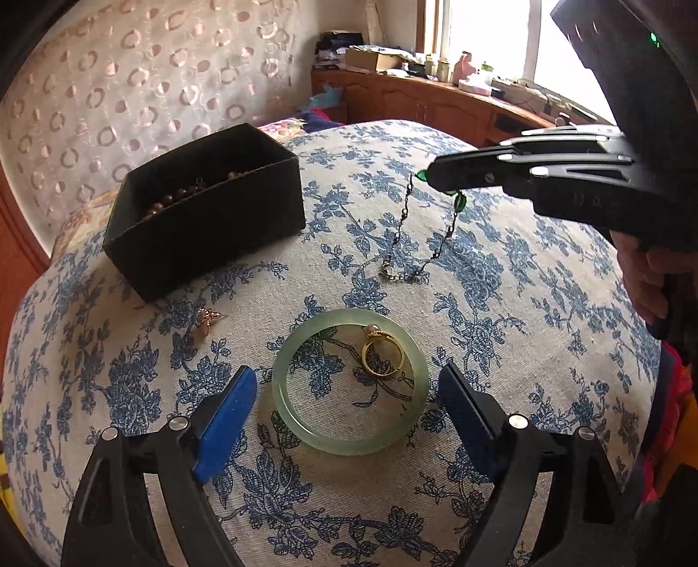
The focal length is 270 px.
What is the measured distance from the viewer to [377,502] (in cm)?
8.7

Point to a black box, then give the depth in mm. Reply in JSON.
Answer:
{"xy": [205, 209], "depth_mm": 130}

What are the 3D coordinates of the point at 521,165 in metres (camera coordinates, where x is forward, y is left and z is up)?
(0.087, -0.074, 0.056)

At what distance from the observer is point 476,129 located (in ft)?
3.235

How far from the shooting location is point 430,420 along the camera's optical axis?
10.9 cm

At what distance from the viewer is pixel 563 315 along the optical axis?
0.142 metres

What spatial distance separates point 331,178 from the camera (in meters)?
0.233

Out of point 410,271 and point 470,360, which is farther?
point 410,271

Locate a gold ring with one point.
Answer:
(382, 353)

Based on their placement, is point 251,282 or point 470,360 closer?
point 470,360

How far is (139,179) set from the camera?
0.563 feet

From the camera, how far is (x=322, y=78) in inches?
60.21

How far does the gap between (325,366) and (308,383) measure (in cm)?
1.2

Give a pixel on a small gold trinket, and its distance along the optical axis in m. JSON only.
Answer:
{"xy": [208, 318], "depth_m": 0.135}

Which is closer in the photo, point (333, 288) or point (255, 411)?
point (255, 411)

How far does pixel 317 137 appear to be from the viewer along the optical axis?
30.6 cm

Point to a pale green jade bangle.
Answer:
[349, 381]

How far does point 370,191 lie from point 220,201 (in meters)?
0.132

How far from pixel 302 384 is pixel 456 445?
77 millimetres

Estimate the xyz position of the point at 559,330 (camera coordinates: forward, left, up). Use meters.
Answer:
(0.135, -0.138, -0.022)

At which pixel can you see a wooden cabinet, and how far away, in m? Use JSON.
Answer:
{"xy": [436, 104], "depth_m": 1.061}
